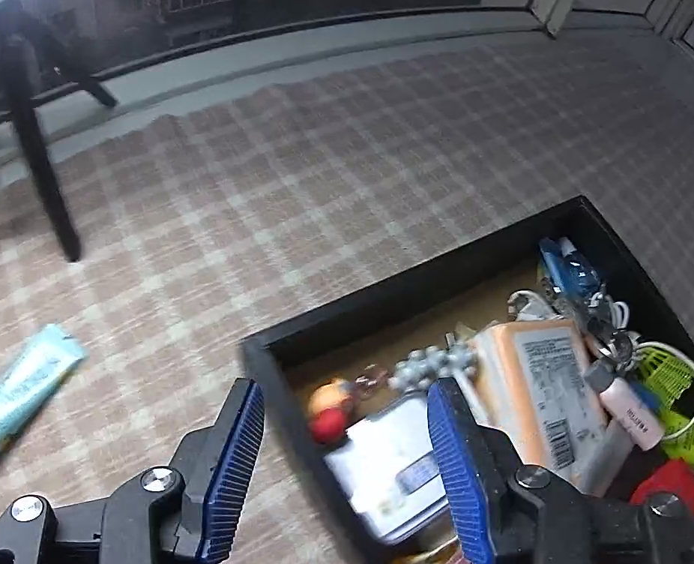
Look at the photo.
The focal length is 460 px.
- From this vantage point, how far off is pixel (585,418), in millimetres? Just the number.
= 244
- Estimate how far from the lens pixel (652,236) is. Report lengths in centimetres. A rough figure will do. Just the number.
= 45
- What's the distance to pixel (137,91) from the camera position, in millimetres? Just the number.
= 368
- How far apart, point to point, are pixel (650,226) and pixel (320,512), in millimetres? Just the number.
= 472
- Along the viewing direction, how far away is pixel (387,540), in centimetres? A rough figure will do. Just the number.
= 21
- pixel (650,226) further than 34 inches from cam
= No
